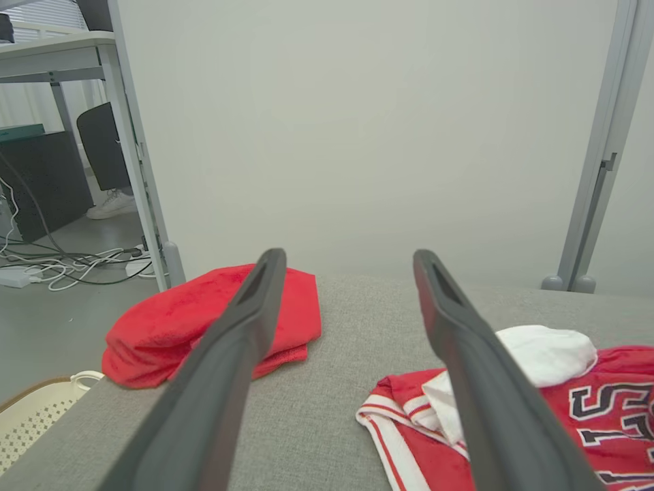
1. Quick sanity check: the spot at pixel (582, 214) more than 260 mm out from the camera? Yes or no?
Yes
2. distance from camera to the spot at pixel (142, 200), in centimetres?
105 cm
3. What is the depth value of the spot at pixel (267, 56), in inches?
26 in
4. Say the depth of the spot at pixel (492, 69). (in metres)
0.56 m
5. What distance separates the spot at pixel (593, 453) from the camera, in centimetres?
21 cm
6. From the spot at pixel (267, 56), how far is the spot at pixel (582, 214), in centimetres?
70 cm
